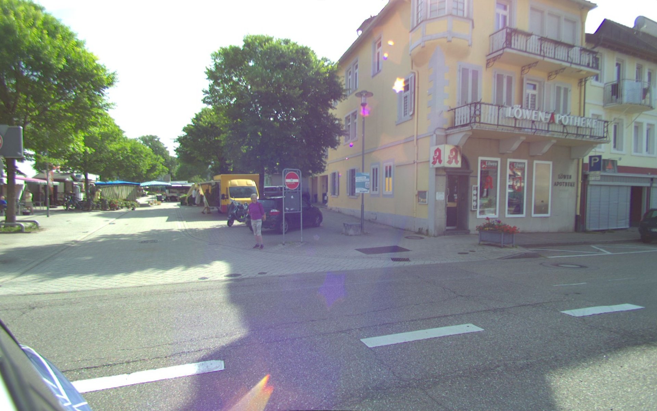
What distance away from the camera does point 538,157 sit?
15481 millimetres

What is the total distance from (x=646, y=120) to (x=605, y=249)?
11.2 meters

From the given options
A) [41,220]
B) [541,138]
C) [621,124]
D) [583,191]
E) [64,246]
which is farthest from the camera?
[41,220]

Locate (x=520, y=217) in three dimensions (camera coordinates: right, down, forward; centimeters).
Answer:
(879, 57, 1520)

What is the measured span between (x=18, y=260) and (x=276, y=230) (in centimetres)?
792

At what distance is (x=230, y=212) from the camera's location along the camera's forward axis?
17.2m

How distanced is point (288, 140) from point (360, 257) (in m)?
8.78

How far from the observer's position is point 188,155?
1295 inches

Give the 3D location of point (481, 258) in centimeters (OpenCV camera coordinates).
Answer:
(457, 152, 985)

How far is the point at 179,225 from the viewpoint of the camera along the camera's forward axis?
64.4ft

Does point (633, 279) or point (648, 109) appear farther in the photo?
point (648, 109)

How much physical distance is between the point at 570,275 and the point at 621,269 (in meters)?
1.79

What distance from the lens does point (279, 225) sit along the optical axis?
13785mm

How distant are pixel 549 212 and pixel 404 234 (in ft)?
23.3

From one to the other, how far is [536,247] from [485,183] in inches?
124

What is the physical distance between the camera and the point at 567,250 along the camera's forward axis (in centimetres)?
1210

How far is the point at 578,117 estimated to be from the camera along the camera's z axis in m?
14.4

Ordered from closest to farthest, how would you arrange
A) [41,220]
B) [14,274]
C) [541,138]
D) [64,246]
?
[14,274], [64,246], [541,138], [41,220]

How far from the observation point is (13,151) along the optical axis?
11.4 meters

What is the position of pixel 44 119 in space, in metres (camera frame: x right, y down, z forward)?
(-10.96, -3.24, 13.44)

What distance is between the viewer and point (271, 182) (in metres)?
37.3

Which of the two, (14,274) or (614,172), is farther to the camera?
(614,172)

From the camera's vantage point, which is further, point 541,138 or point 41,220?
point 41,220
